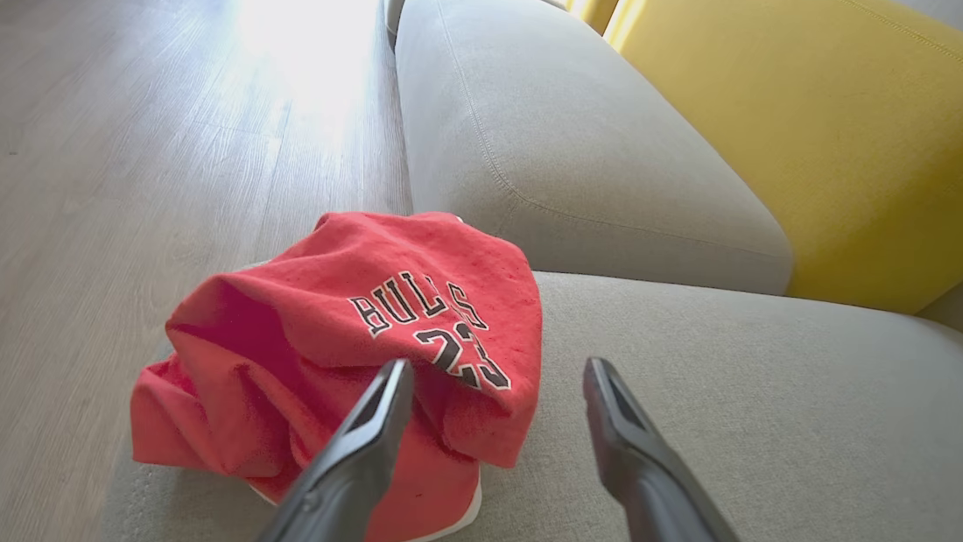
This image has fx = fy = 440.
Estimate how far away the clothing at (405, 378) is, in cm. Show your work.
Real size ≈ 15.0 cm
Endpoints: (186, 298), (529, 424)
Size in the image = sqrt((529 - 186)^2 + (424 - 298)^2) = 365 px
Depth = focal length * real size / size in the image = 440 * 15.0 / 365 = 18.1 cm
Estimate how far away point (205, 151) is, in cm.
94.7
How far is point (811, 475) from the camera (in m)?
0.319
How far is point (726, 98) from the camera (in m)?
0.915
